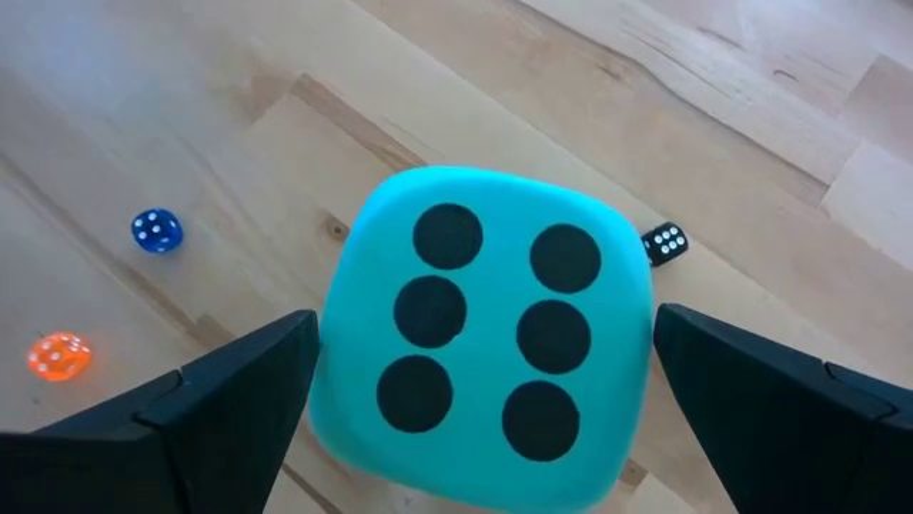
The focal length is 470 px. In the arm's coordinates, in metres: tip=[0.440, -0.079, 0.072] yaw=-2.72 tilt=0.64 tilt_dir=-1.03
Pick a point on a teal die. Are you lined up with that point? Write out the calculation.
Teal die: at (485, 336)
Spot straight below the gripper: (499, 334)
Gap right in the image ~ -0.004 m
Gap up in the image ~ -0.001 m
Image right, in the arm's axes = (cos(yaw), sin(yaw)) = (cos(-2.72), sin(-2.72)) = (-0.912, -0.409)
Image up, in the arm's axes = (-sin(yaw), cos(yaw)) = (0.409, -0.912)
Move = gap right * image right + gap up * image up = -0.004 * (-0.912, -0.409) + (-0.001) * (0.409, -0.912) = (0.003, 0.003) m
Target = tip + move = (0.440, -0.079) + (0.003, 0.003) = (0.443, -0.076) m
Distance to move = sqrt(0.003**2 + 0.003**2) = 0.004 m
Lined up (within 0.02 m)? 0.004 < 0.02, so yes
